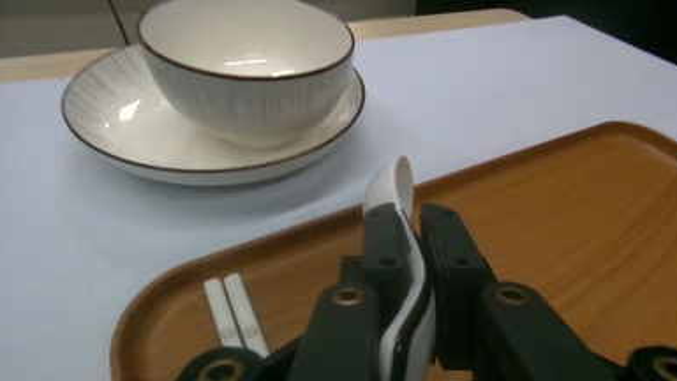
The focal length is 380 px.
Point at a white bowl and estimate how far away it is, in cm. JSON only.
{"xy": [249, 57], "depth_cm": 26.0}
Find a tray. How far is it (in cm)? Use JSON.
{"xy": [603, 216], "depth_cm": 23.9}
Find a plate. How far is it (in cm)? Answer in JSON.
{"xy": [124, 120], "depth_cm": 24.8}
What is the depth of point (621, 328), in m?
0.18
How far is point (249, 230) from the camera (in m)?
0.21
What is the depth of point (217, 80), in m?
0.18
